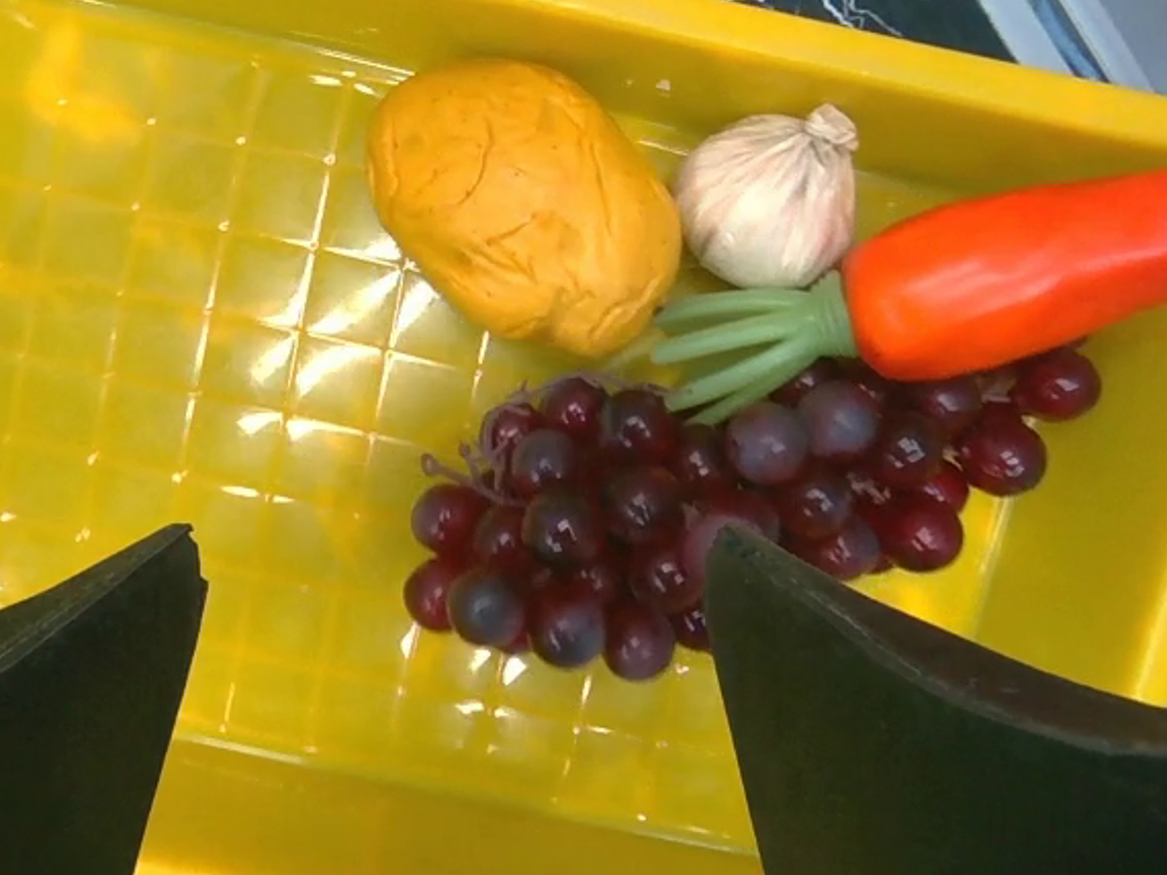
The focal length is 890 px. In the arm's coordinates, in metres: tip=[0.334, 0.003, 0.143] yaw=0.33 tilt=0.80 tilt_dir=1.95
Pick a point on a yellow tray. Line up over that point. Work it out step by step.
Yellow tray: at (78, 328)
Spot straight below the gripper: (451, 460)
Gap right in the image ≈ -0.114 m
Gap up in the image ≈ 0.041 m
Image right, in the arm's axes = (cos(yaw), sin(yaw)) = (cos(0.33), sin(0.33)) = (0.946, 0.324)
Image up, in the arm's axes = (-sin(yaw), cos(yaw)) = (-0.324, 0.946)
Move = gap right × image right + gap up × image up = -0.114 × (0.946, 0.324) + 0.041 × (-0.324, 0.946) = (-0.121, 0.002) m
Target = tip + move = (0.334, 0.003) + (-0.121, 0.002) = (0.213, 0.005) m
Distance to move = √((-0.121)² + 0.002²) = 0.121 m
Lined up before moving (within 0.02 m)? 0.121 ≥ 0.02, so no
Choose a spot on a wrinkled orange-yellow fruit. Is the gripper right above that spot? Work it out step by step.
Wrinkled orange-yellow fruit: at (522, 201)
Spot straight below the gripper: (451, 460)
Gap right in the image ≈ 0.020 m
Gap up in the image ≈ 0.068 m
Image right, in the arm's axes = (cos(yaw), sin(yaw)) = (cos(0.33), sin(0.33)) = (0.946, 0.324)
Image up, in the arm's axes = (-sin(yaw), cos(yaw)) = (-0.324, 0.946)
Move = gap right × image right + gap up × image up = 0.020 × (0.946, 0.324) + 0.068 × (-0.324, 0.946) = (-0.003, 0.071) m
Target = tip + move = (0.334, 0.003) + (-0.003, 0.071) = (0.331, 0.074) m
Distance to move = √((-0.003)² + 0.071²) = 0.071 m
Lined up (within 0.02 m)? 0.071 ≥ 0.02, so no
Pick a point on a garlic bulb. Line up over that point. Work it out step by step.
Garlic bulb: at (763, 191)
Spot straight below the gripper: (451, 460)
Gap right in the image ≈ 0.082 m
Gap up in the image ≈ 0.072 m
Image right, in the arm's axes = (cos(yaw), sin(yaw)) = (cos(0.33), sin(0.33)) = (0.946, 0.324)
Image up, in the arm's axes = (-sin(yaw), cos(yaw)) = (-0.324, 0.946)
Move = gap right × image right + gap up × image up = 0.082 × (0.946, 0.324) + 0.072 × (-0.324, 0.946) = (0.054, 0.095) m
Target = tip + move = (0.334, 0.003) + (0.054, 0.095) = (0.388, 0.098) m
Distance to move = √(0.054² + 0.095²) = 0.109 m
Lined up before moving (within 0.02 m)? 0.109 ≥ 0.02, so no
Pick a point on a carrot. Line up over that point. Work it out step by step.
Carrot: at (998, 277)
Spot straight below the gripper: (451, 460)
Gap right in the image ≈ 0.131 m
Gap up in the image ≈ 0.049 m
Image right, in the arm's axes = (cos(yaw), sin(yaw)) = (cos(0.33), sin(0.33)) = (0.946, 0.324)
Image up, in the arm's axes = (-sin(yaw), cos(yaw)) = (-0.324, 0.946)
Move = gap right × image right + gap up × image up = 0.131 × (0.946, 0.324) + 0.049 × (-0.324, 0.946) = (0.108, 0.089) m
Target = tip + move = (0.334, 0.003) + (0.108, 0.089) = (0.442, 0.092) m
Distance to move = √(0.108² + 0.089²) = 0.140 m
Lined up before moving (within 0.02 m)? 0.140 ≥ 0.02, so no
